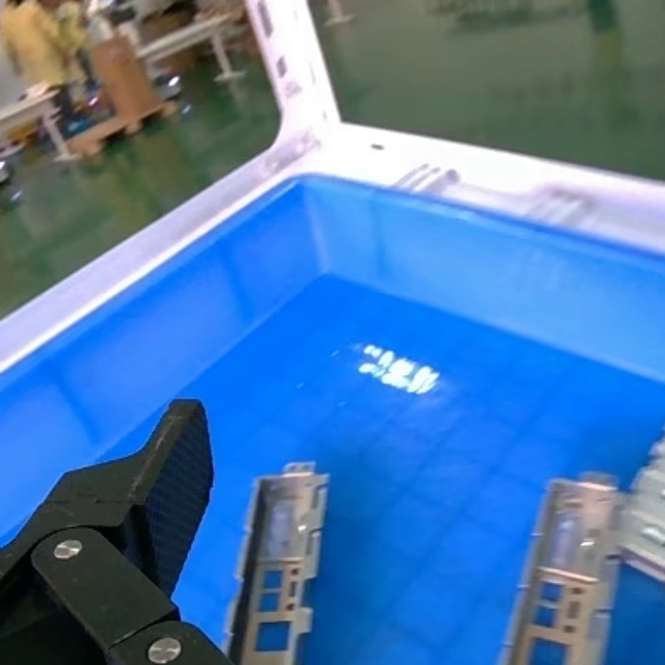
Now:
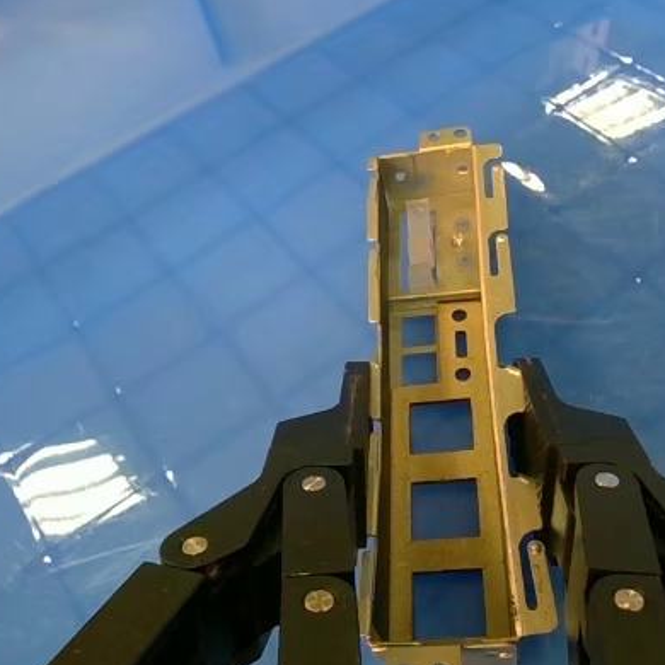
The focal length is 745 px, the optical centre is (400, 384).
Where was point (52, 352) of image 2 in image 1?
hidden
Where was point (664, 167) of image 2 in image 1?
[369, 455]
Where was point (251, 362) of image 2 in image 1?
hidden
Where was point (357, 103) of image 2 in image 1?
hidden
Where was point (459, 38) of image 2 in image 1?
[240, 392]
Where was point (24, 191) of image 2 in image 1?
out of view
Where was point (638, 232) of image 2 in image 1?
[361, 496]
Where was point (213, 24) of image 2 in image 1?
[85, 420]
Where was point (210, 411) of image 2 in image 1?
out of view
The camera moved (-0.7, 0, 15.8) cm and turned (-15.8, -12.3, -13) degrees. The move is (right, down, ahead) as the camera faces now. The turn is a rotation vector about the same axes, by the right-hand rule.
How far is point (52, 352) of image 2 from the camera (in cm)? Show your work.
Match in image 1: hidden, so can't triangulate
Depth by eye ≈ 21.2 cm
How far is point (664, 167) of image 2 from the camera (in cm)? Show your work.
Match in image 1: (369, 455)
Lens distortion: small
Corrected for the turn = (369, 455) rotated by (15.8, 12.3, 13) degrees = (539, 258)
Parallax in x = 539 − 664 = -125 px
Pixels from centre = 539 − 400 = 139 px
Depth = (focal length × move right − pixels from centre × move ahead) / parallax = (745 × (-0.7) − 139 × 15.8) / (-125) = (-521.5 − 2196.2) / (-125) = -2717.7 / (-125) = 21.7 cm
